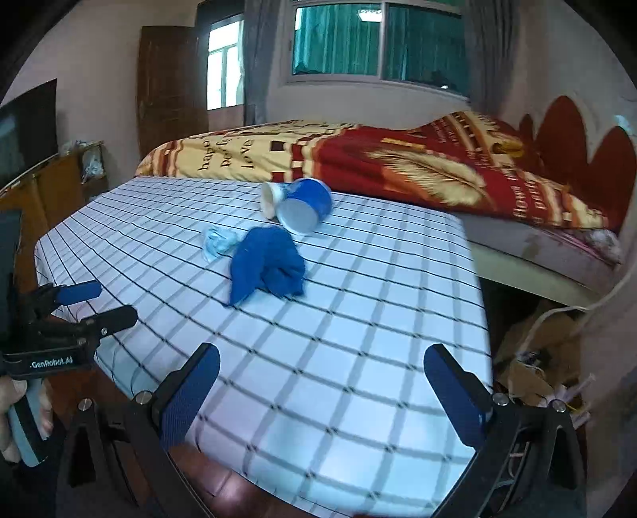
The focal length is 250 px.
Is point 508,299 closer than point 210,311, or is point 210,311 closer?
point 210,311

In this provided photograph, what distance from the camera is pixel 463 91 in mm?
1299

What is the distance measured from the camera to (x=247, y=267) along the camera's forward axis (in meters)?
0.261

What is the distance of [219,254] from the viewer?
1.102 feet

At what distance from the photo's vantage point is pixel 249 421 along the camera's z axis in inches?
6.07

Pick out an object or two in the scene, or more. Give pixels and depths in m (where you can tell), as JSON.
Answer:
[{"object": "wooden cabinet", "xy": [52, 187]}, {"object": "pale blue crumpled wrapper", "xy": [217, 241], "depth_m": 0.327}, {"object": "checked white tablecloth", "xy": [358, 318], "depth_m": 0.243}, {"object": "crumpled blue cloth", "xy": [267, 265], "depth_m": 0.258}]

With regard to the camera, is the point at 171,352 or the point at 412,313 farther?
the point at 412,313

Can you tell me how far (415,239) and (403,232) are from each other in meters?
0.026

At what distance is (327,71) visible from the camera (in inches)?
61.45

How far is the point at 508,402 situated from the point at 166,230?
1.692 feet

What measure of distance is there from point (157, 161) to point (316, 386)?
40.62 inches

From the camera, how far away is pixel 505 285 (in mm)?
832

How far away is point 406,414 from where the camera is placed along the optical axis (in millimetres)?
160

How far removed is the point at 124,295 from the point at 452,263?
1.556 ft

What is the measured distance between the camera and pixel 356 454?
0.136m

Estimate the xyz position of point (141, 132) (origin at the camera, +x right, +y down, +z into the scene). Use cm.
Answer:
(-170.8, -135.4, 155.3)

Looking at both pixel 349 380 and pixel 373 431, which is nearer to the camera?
pixel 373 431

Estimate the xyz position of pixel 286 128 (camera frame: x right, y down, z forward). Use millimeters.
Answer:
(-192, -795, 1150)
